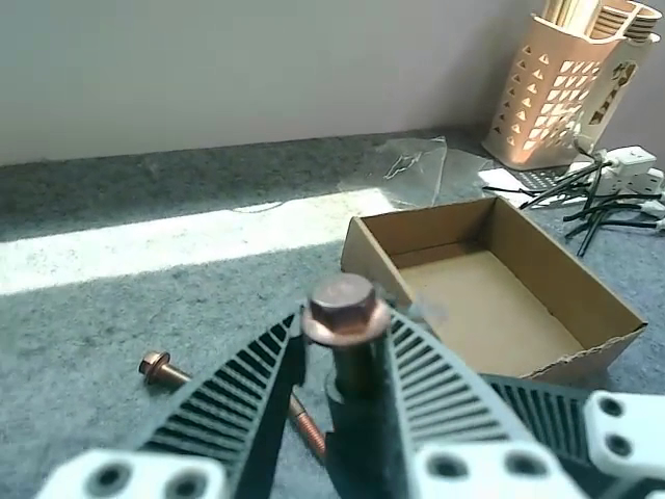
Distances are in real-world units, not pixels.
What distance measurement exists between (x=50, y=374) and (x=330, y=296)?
23.1 cm

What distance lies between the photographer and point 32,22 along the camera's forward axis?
1.168 feet

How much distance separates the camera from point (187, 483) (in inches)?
2.88

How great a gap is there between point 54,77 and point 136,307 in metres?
0.217

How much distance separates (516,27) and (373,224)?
1.248 ft

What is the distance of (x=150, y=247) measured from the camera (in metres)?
0.362

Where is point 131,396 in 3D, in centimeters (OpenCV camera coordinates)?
(-11.5, 8.4, 26.7)

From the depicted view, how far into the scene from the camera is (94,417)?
254mm

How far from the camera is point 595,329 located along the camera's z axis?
0.343m

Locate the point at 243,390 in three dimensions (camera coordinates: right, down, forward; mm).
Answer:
(-19, 30, 101)

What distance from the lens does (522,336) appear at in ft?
1.156

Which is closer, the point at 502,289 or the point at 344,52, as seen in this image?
the point at 502,289

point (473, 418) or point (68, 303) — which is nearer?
point (473, 418)

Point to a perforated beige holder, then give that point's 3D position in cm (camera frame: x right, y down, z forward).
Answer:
[566,78], at (24.7, -18.0, 49.6)

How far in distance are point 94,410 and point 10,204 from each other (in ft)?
0.697

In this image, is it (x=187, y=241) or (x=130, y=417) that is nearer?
(x=130, y=417)

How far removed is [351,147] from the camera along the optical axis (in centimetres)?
54.3

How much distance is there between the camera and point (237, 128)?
49.1 cm
